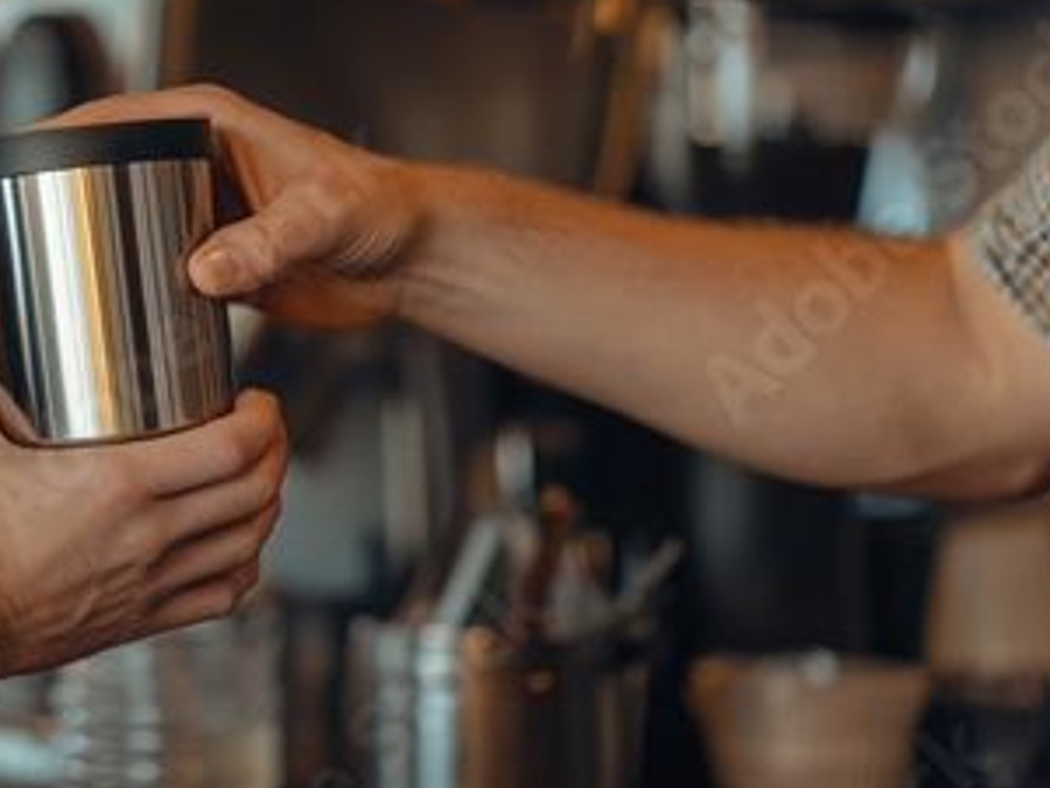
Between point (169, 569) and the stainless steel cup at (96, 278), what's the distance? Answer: 0.13m
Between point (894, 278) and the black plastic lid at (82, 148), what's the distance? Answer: 0.45m
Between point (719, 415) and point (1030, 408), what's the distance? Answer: 0.13m
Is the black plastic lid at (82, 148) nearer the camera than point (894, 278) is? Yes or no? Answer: yes
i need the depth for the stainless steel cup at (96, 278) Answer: 1.03m
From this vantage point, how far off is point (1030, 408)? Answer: 1.28m
